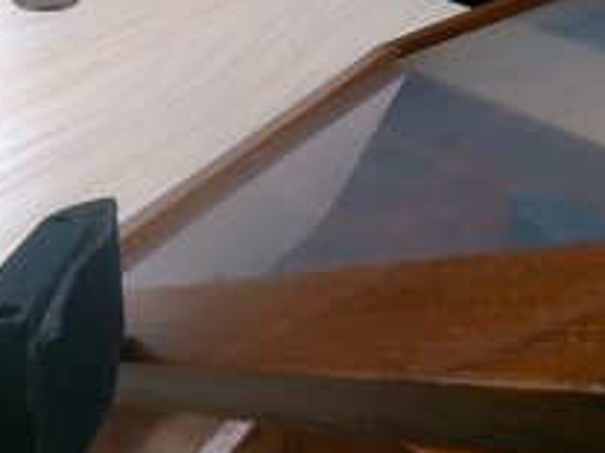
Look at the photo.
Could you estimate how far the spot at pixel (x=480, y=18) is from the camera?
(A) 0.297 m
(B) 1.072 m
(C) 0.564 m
(A)
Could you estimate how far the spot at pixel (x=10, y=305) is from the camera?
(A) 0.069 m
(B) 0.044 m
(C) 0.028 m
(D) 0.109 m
(A)
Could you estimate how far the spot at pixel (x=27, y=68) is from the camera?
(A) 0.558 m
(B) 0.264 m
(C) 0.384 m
(C)
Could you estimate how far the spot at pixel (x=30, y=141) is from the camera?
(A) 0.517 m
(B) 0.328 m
(B)
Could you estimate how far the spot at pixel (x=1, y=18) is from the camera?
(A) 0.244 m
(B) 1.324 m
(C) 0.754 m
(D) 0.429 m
(D)
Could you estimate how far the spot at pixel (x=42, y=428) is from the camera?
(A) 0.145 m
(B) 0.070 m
(B)
